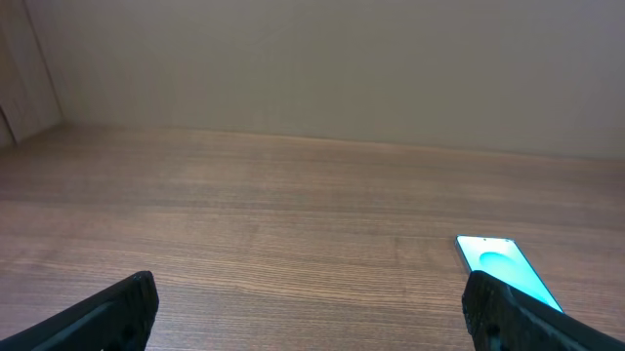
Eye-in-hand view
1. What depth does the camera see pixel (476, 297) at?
approx. 0.089 metres
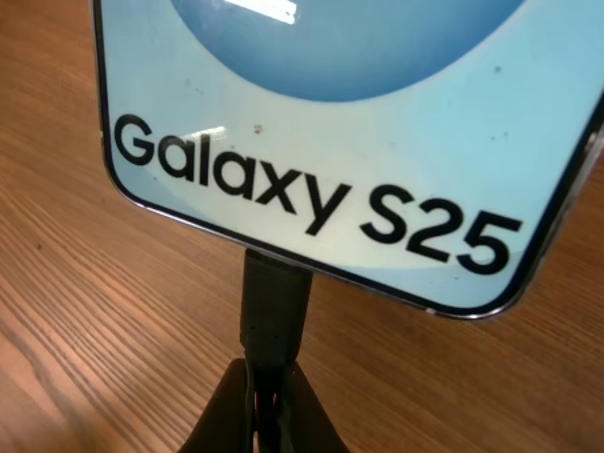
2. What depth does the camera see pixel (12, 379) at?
approx. 0.381 metres
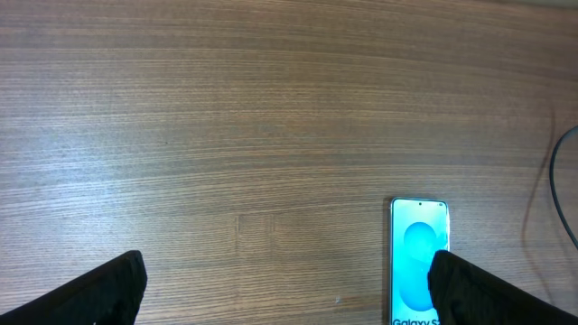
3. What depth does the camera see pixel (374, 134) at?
approx. 0.347 metres
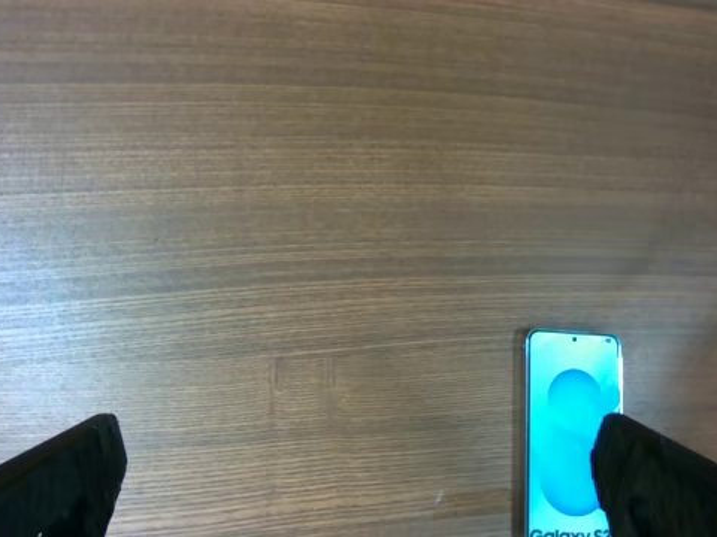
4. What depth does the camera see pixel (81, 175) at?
approx. 0.307 metres
